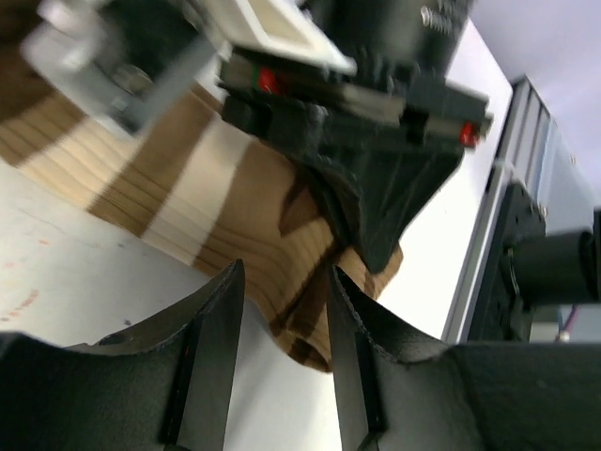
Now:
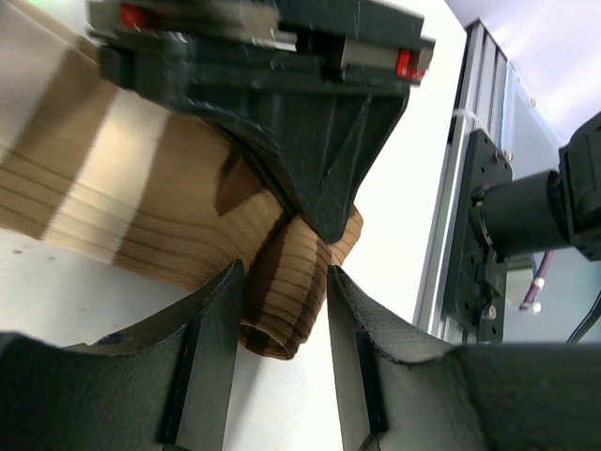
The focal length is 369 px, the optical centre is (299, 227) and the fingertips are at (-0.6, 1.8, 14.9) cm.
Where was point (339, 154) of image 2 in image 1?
[399, 199]
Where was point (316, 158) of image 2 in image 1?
[379, 201]
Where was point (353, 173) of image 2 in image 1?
[403, 215]
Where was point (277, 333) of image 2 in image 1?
[322, 345]
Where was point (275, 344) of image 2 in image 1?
[317, 357]
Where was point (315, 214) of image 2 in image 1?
[368, 248]
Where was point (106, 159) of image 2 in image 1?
[195, 177]
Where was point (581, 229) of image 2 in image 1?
out of view
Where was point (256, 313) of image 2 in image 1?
[308, 328]
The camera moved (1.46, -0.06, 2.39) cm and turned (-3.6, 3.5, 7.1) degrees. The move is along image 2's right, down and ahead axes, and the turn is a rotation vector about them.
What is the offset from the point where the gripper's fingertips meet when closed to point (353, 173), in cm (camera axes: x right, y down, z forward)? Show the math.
Same point in image 1: (403, 215)
Lens distortion: small
Without the rotation = (403, 215) rotated by (3.6, -3.5, -7.1) degrees = (376, 181)
Disparity in x = 376 − 353 = 23 px
Pixels from centre = 376 − 299 = 77 px
Depth = (focal length × move right − pixels from centre × move ahead) ÷ disparity = (369 × 1.46 − 77 × 2.39) ÷ 23 = (538.74 − 184.03) ÷ 23 = 354.71 ÷ 23 = 15.4 cm
Right of the camera = (x − centre x) × depth ÷ focal length = (353 − 299) × 15.4 ÷ 369 = 2.3 cm
Down from the camera = (y − centre y) × depth ÷ focal length = (173 − 227) × 15.4 ÷ 369 = -2.3 cm
From the fingertips = (right, down, depth) − fingertips = (2.3, -2.3, 15.4) − (-0.6, 1.8, 14.9) = (2.9, -4.1, 0.5) cm
If I closed now, would that point be between the fingertips? no
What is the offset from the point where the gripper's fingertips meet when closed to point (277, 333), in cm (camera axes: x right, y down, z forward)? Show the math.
Same point in image 1: (322, 345)
Lens distortion: small
Without the rotation = (322, 345) rotated by (3.6, -3.5, -7.1) degrees = (312, 317)
Disparity in x = 312 − 277 = 35 px
Pixels from centre = 312 − 299 = 13 px
Depth = (focal length × move right − pixels from centre × move ahead) ÷ disparity = (369 × 1.46 − 13 × 2.39) ÷ 35 = (538.74 − 31.07) ÷ 35 = 507.67 ÷ 35 = 14.5 cm
Right of the camera = (x − centre x) × depth ÷ focal length = (277 − 299) × 14.5 ÷ 369 = -0.9 cm
Down from the camera = (y − centre y) × depth ÷ focal length = (333 − 227) × 14.5 ÷ 369 = 4.2 cm
From the fingertips = (right, down, depth) − fingertips = (-0.9, 4.2, 14.5) − (-0.6, 1.8, 14.9) = (-0.3, 2.4, -0.4) cm
If I closed now, would that point be between the fingertips? maybe
